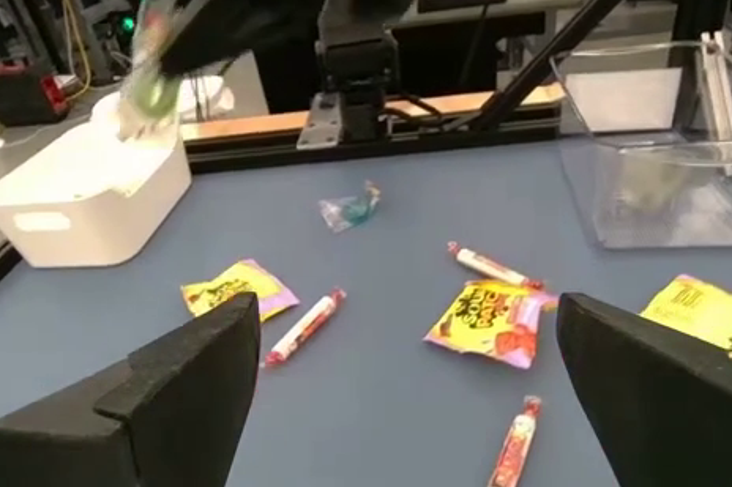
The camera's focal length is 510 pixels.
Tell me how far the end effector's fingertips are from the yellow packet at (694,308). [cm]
31.2 centimetres
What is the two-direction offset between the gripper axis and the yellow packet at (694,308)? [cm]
21.0 centimetres right / 10.5 centimetres down
